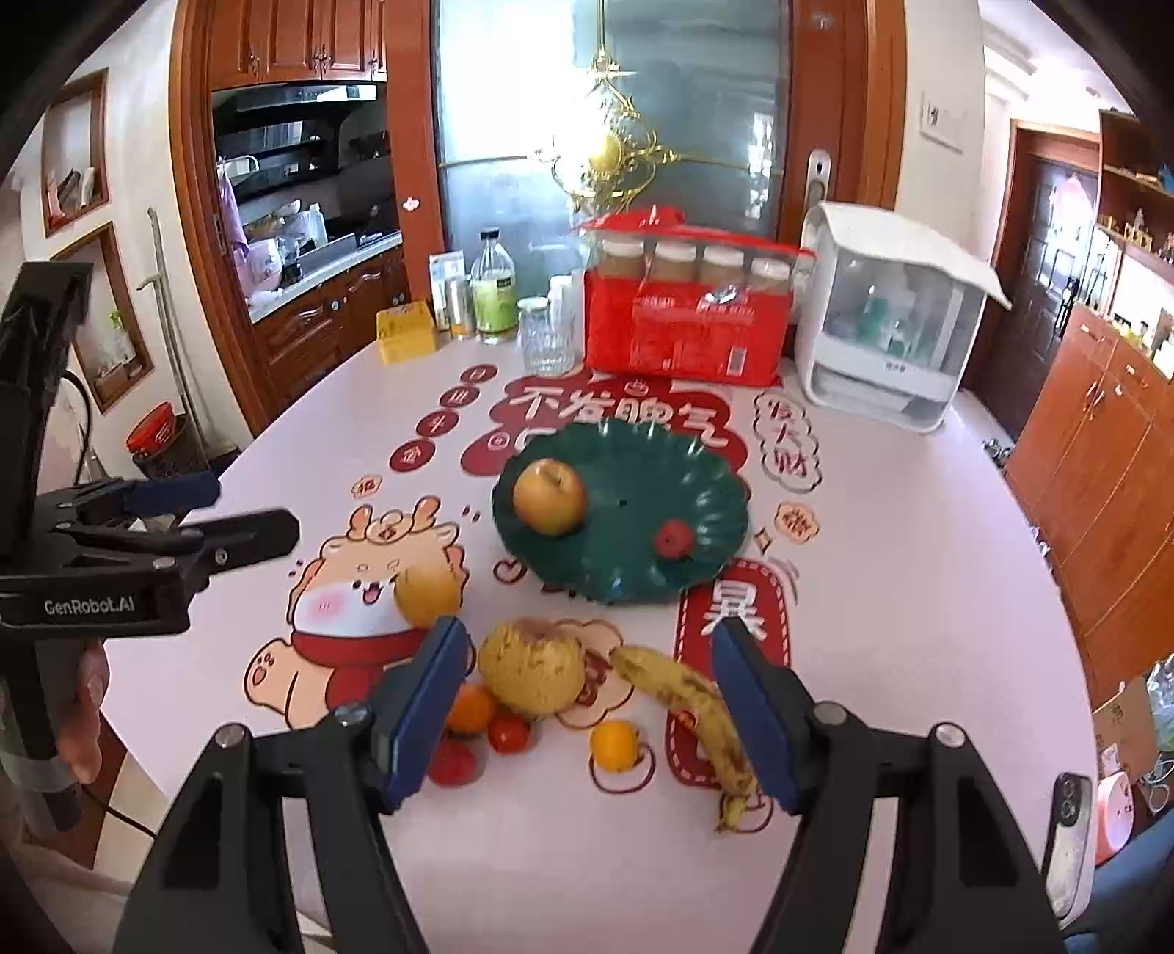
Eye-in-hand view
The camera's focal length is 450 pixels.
From this vantage point, how far off is the green leaf-shaped plate, in mm? Leave out the unit.
459
If you measured from the camera, would the small red fruit at column 507, row 733 or the white appliance be closer?
small red fruit
Wider than 96 mm? I mean the green leaf-shaped plate.
Yes
Looking at the picture, what's the actual width of the apple at column 548, row 492, in mm? Leave out the unit.
66
